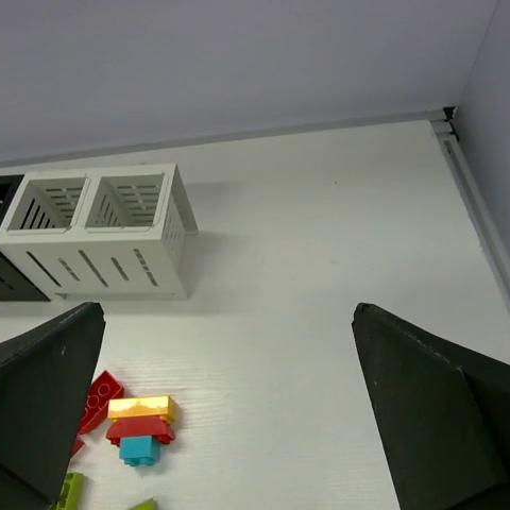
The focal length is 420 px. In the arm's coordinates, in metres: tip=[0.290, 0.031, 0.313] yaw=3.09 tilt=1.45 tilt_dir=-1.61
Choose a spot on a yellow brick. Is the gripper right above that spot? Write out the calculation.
Yellow brick: at (146, 406)
Spot straight below the gripper: (273, 452)
Gap right in the image: about -0.125 m
Gap up in the image: about 0.041 m
Image right, in the arm's axes = (cos(yaw), sin(yaw)) = (cos(3.09), sin(3.09)) = (-0.999, 0.052)
Image up, in the arm's axes = (-sin(yaw), cos(yaw)) = (-0.052, -0.999)
Move = gap right * image right + gap up * image up = -0.125 * (-0.999, 0.052) + 0.041 * (-0.052, -0.999) = (0.123, -0.047) m
Goal = tip + move = (0.290, 0.031) + (0.123, -0.047) = (0.413, -0.016) m
Distance to move = sqrt(0.123^2 + (-0.047)^2) = 0.132 m
Lined up (within 0.02 m)? 0.132 >= 0.02, so no
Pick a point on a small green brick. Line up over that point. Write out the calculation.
Small green brick: at (72, 486)
Spot straight below the gripper: (273, 452)
Gap right in the image: about -0.195 m
Gap up in the image: about -0.030 m
Image right, in the arm's axes = (cos(yaw), sin(yaw)) = (cos(3.09), sin(3.09)) = (-0.999, 0.052)
Image up, in the arm's axes = (-sin(yaw), cos(yaw)) = (-0.052, -0.999)
Move = gap right * image right + gap up * image up = -0.195 * (-0.999, 0.052) + (-0.030) * (-0.052, -0.999) = (0.196, 0.020) m
Goal = tip + move = (0.290, 0.031) + (0.196, 0.020) = (0.486, 0.051) m
Distance to move = sqrt(0.196^2 + 0.020^2) = 0.197 m
Lined up before the move (within 0.02 m)? 0.197 >= 0.02, so no
